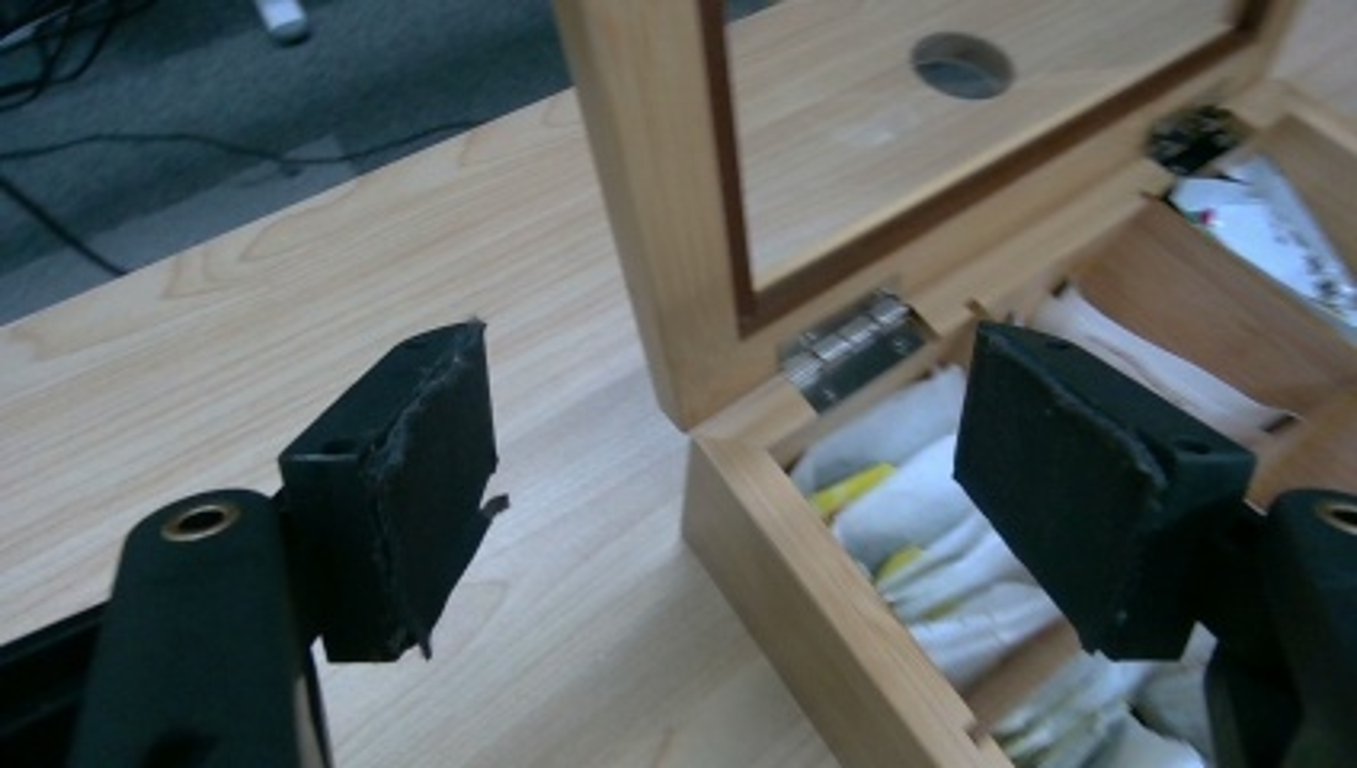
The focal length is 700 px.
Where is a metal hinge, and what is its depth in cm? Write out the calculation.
Location: (868, 337)
Endpoints: (833, 318), (870, 379)
Apparent span = sqrt((870 - 833)^2 + (379 - 318)^2) = 71 px
True span: about 1.7 cm
Distance from the camera = focal length * true span / apparent span = 700 * 1.7 / 71 = 16.8 cm
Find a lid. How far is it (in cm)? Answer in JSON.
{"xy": [840, 139], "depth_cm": 30.8}
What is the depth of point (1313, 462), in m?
0.180
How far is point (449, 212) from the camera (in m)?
0.280
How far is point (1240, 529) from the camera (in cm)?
6.5
